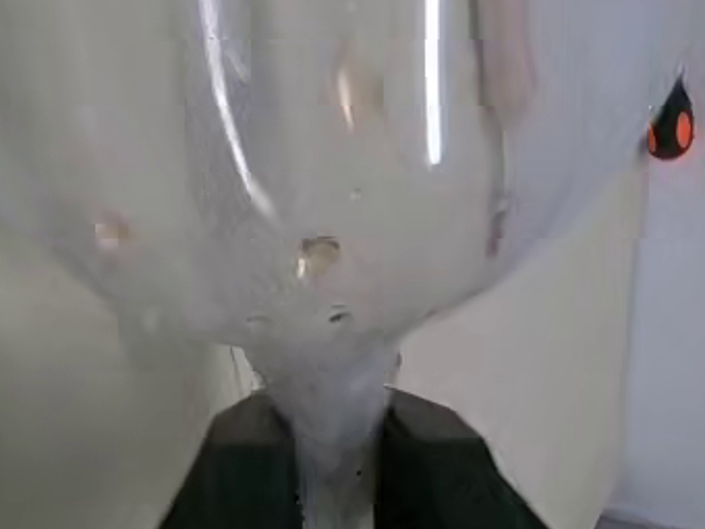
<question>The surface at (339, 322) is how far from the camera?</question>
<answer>7.9 centimeters</answer>
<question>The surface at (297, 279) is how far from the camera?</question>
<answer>7.7 centimeters</answer>
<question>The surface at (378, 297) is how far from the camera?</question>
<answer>7.9 centimeters</answer>
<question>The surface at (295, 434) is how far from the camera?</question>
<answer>7.9 centimeters</answer>
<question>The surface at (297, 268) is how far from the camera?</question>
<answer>7.7 centimeters</answer>
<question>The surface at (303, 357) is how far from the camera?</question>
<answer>7.9 centimeters</answer>
